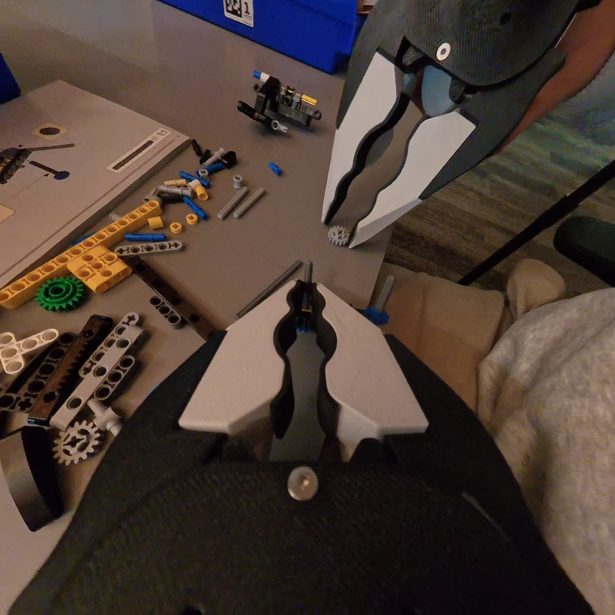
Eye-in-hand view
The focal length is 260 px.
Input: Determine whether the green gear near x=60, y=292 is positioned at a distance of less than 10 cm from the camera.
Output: No.
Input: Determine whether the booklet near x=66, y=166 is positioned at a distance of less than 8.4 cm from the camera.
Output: No.
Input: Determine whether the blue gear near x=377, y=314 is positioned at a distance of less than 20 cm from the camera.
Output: Yes.
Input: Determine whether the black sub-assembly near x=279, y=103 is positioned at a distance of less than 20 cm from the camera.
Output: No.
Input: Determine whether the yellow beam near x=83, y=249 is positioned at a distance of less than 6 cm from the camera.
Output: No.
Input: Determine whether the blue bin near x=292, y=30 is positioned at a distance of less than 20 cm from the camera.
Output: No.
